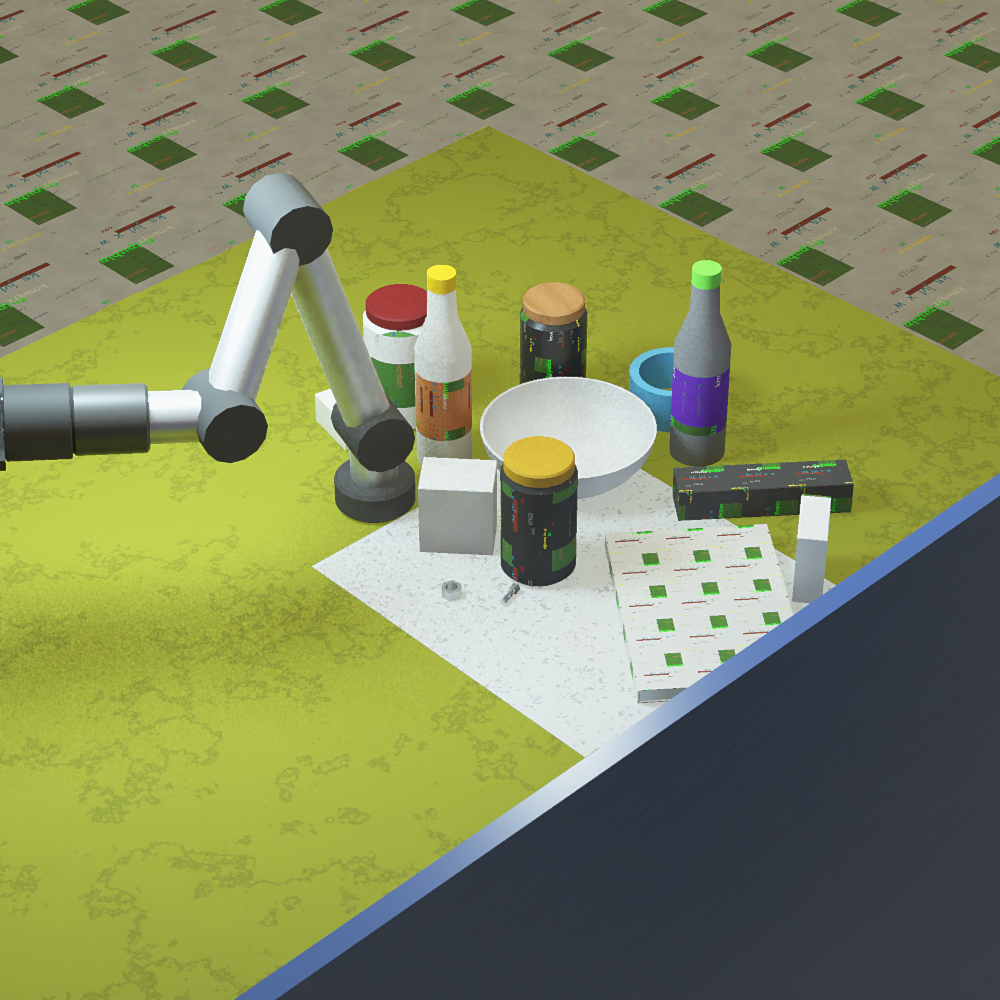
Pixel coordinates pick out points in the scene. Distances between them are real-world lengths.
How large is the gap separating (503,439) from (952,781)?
0.63 meters

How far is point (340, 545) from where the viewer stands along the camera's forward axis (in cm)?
266.6

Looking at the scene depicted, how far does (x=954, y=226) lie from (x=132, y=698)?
2.91 m

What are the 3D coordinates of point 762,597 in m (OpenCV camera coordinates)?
(0.261, 0.097, 2.571)

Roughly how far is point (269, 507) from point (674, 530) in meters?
0.43

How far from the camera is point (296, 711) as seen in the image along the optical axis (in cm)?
246.0

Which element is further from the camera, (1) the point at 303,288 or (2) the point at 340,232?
(2) the point at 340,232

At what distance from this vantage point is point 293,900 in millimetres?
2261

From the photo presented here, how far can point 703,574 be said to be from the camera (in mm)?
2600

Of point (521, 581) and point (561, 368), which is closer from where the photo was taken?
point (521, 581)

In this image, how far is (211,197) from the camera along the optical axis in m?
5.10

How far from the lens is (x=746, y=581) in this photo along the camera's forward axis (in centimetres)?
259.1

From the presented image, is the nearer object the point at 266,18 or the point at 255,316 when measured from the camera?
the point at 255,316

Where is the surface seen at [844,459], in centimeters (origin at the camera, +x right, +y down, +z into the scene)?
(36.2, -4.3, 272.1)

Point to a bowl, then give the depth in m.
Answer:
(579, 420), 2.808 m

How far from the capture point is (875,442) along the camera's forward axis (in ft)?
9.22

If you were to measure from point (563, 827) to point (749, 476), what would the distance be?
2.680ft

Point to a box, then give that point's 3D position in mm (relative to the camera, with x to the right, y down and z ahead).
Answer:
[759, 489], at (269, -11, 2681)

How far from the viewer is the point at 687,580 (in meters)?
2.59
